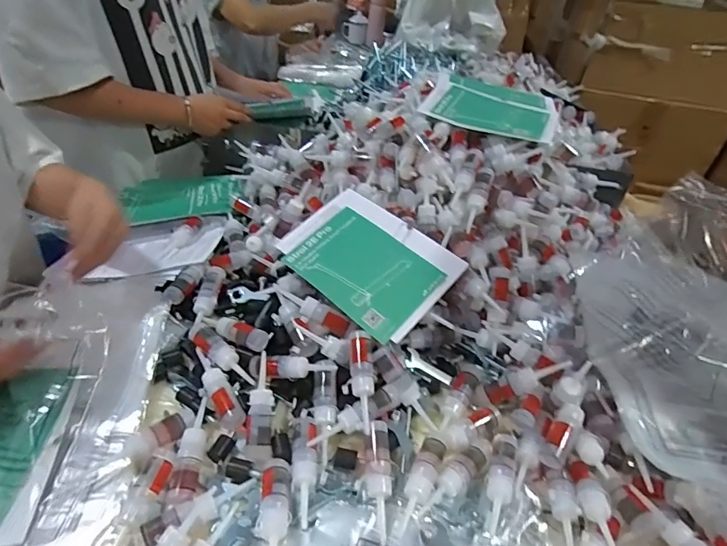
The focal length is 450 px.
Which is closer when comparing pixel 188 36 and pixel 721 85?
pixel 188 36

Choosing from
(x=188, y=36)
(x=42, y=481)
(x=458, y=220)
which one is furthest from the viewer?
(x=188, y=36)

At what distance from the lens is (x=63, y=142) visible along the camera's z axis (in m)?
0.800

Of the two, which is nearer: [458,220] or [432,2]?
[458,220]

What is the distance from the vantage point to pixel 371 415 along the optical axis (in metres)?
0.481

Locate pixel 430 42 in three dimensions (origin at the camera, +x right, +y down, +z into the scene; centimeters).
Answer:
(21.4, -73.7, 144.3)

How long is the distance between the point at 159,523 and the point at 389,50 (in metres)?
1.100

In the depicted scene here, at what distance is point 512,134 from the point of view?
694 millimetres

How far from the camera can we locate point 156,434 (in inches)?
18.23

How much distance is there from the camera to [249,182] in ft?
2.673

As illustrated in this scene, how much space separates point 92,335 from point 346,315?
289 millimetres

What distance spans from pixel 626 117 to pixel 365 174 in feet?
3.813

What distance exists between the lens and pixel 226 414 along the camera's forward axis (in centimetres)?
48.3

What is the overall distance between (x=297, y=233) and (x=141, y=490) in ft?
1.112

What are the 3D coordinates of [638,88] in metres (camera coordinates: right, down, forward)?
(0.879, -0.590, 1.442)

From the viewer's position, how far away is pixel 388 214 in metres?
0.618

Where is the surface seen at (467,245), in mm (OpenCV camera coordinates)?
(140, -38, 607)

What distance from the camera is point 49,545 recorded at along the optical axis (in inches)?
15.75

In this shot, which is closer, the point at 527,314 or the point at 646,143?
the point at 527,314

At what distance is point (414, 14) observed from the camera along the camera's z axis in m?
1.463

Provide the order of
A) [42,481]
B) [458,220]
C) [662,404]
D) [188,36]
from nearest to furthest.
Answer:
1. [42,481]
2. [662,404]
3. [458,220]
4. [188,36]

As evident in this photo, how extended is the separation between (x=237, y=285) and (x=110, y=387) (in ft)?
0.659

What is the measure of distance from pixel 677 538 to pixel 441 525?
0.212 metres
